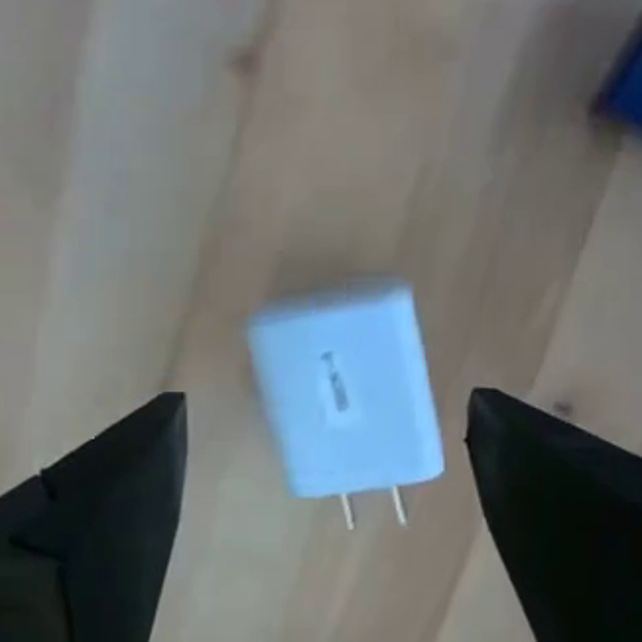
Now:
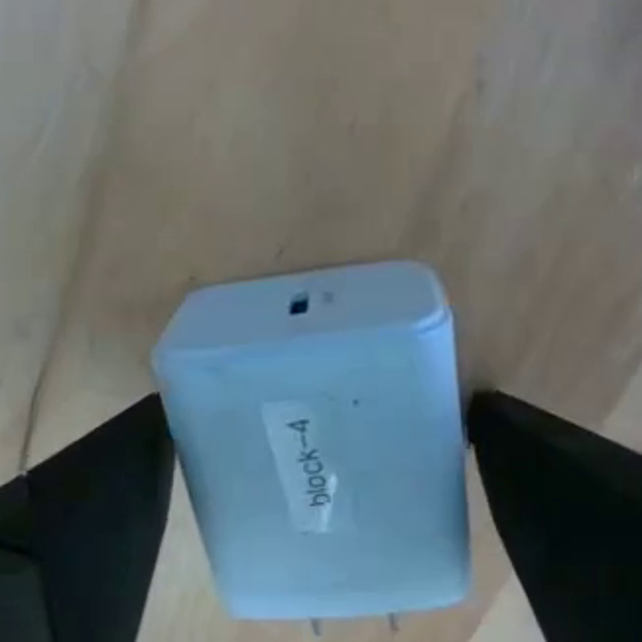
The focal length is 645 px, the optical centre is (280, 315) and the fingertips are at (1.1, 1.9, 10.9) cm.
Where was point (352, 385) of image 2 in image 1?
[357, 336]
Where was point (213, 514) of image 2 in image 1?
[281, 422]
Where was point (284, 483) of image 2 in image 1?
[321, 393]
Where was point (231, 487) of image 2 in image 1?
[291, 403]
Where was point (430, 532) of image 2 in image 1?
[414, 428]
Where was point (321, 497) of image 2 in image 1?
[343, 402]
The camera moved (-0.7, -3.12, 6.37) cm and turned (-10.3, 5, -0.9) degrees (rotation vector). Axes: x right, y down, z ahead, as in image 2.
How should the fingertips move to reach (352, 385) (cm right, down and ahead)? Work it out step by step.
Match in image 1: (357, 336)
Lens distortion: small
Corrected for the turn = (357, 336) rotated by (10.3, -5, 0.9) degrees = (301, 220)
Shift in y = 220 - 385 = -165 px
Pixels from centre = 220 - 315 = -95 px
Depth = (focal length * move down - pixels from centre * move ahead) / shift = (645 * (-3.12) - (-95) * 6.37) / (-165) = (-2012.4 - (-605.15)) / (-165) = -1407.25 / (-165) = 8.5 cm
Right of the camera = (x - centre x) * depth / focal length = (352 - 280) * 8.5 / 645 = 0.9 cm
Down from the camera = (y - centre y) * depth / focal length = (385 - 315) * 8.5 / 645 = 0.9 cm
From the fingertips = (right, down, depth) - fingertips = (0.9, 0.9, 8.5) - (1.1, 1.9, 10.9) = (-0.2, -1.0, -2.4) cm
Between the fingers? maybe
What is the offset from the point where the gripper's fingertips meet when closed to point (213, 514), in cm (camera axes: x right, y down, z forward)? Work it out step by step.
Match in image 1: (281, 422)
Lens distortion: small
Corrected for the turn = (281, 422) rotated by (10.3, -5, 0.9) degrees = (224, 305)
Shift in y = 305 - 514 = -209 px
Pixels from centre = 305 - 315 = -10 px
Depth = (focal length * move down - pixels from centre * move ahead) / shift = (645 * (-3.12) - (-10) * 6.37) / (-209) = (-2012.4 - (-63.7)) / (-209) = -1948.7 / (-209) = 9.3 cm
Right of the camera = (x - centre x) * depth / focal length = (213 - 280) * 9.3 / 645 = -1.0 cm
Down from the camera = (y - centre y) * depth / focal length = (514 - 315) * 9.3 / 645 = 2.9 cm
From the fingertips = (right, down, depth) - fingertips = (-1.0, 2.9, 9.3) - (1.1, 1.9, 10.9) = (-2.1, 1.0, -1.6) cm
Between the fingers? maybe
